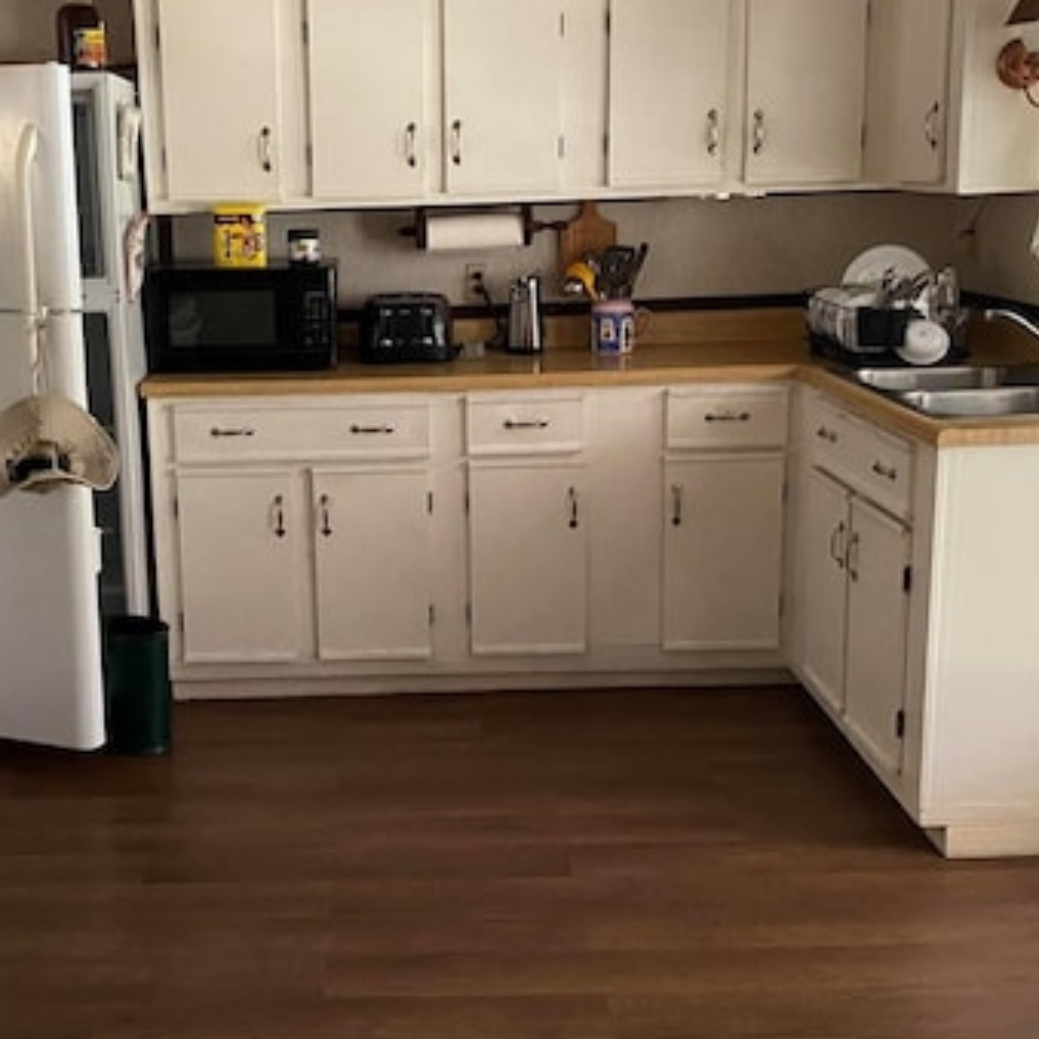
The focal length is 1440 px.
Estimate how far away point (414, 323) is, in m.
4.22
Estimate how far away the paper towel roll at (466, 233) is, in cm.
432.4
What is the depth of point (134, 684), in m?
3.80
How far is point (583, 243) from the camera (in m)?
4.47
